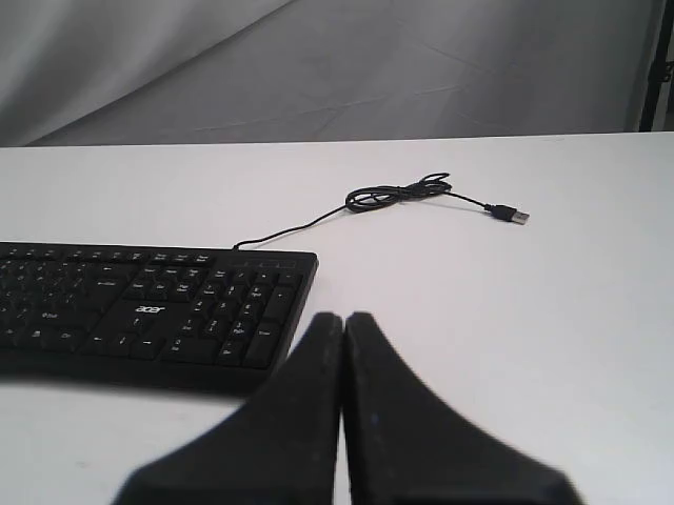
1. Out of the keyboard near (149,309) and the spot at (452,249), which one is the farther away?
spot at (452,249)
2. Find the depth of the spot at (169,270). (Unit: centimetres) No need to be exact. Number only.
43
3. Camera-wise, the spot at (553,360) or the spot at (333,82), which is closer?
spot at (553,360)
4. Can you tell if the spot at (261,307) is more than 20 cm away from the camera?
yes
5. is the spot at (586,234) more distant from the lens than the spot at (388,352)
yes
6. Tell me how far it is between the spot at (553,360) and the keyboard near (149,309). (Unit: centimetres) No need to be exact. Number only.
29
